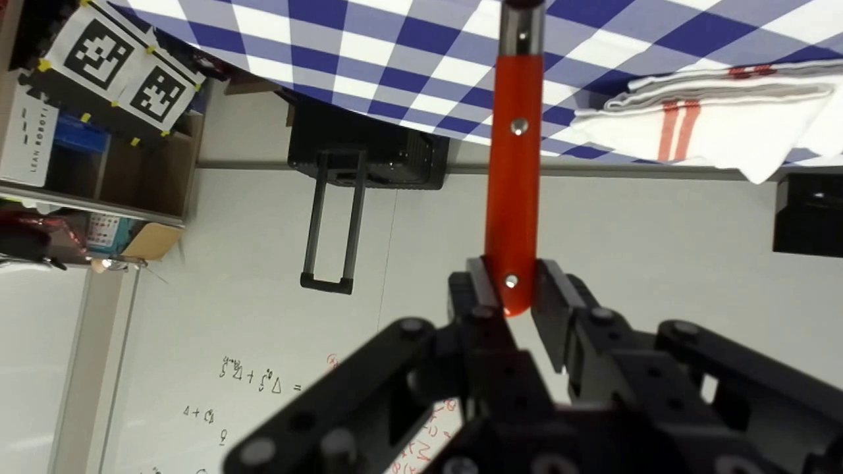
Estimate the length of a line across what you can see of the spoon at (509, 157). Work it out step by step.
Actual size ≈ 1.6 cm
Edges: (489, 157), (539, 159)
Size in pixels = √((539 − 489)² + (159 − 157)²) = 50 px
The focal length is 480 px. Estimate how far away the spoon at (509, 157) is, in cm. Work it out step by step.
Depth = focal length × actual size ÷ size in pixels = 480 × 1.6 ÷ 50 = 15.4 cm
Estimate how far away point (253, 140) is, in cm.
185.3
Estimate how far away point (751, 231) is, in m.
1.104
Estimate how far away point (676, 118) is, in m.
0.367
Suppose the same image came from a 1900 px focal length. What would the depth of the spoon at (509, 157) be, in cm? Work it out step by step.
Depth = focal length × actual size ÷ size in pixels = 1900 × 1.6 ÷ 50 = 60.8 cm
